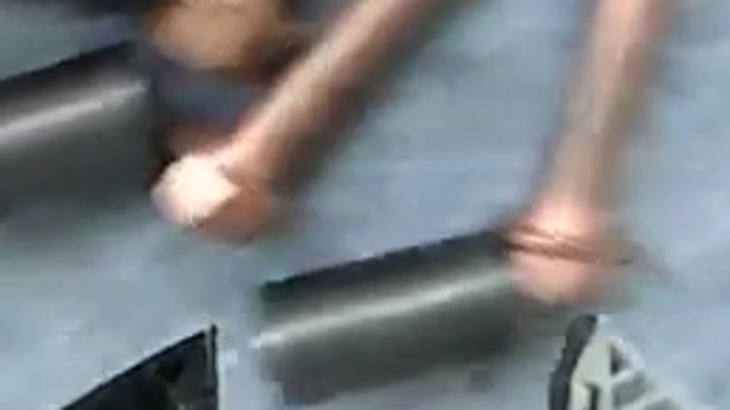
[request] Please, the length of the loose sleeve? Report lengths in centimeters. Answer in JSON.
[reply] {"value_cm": 3.6}
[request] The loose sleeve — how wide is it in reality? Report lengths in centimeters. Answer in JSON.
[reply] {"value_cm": 1.8}
